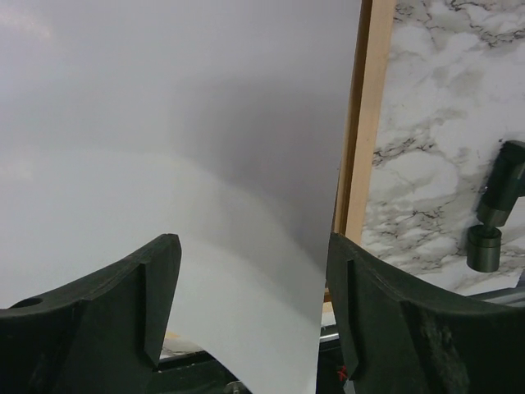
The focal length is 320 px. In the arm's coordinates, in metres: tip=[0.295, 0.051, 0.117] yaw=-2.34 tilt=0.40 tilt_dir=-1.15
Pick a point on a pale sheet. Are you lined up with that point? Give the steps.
Pale sheet: at (186, 118)
Spot straight below the gripper: (234, 160)
Offset right in the picture ≈ -0.031 m
Offset up in the picture ≈ 0.032 m
Picture right, in the arm's axes = (cos(yaw), sin(yaw)) = (cos(-2.34), sin(-2.34)) = (-0.696, -0.718)
Picture up, in the arm's axes = (-sin(yaw), cos(yaw)) = (0.718, -0.696)
Move = offset right · picture right + offset up · picture up = -0.031 · (-0.696, -0.718) + 0.032 · (0.718, -0.696) = (0.045, 0.000) m
Goal = tip + move = (0.295, 0.051) + (0.045, 0.000) = (0.340, 0.051) m
Distance to move = √(0.045² + 0.000²) = 0.045 m
Lined up (within 0.02 m)? 0.045 ≥ 0.02, so no
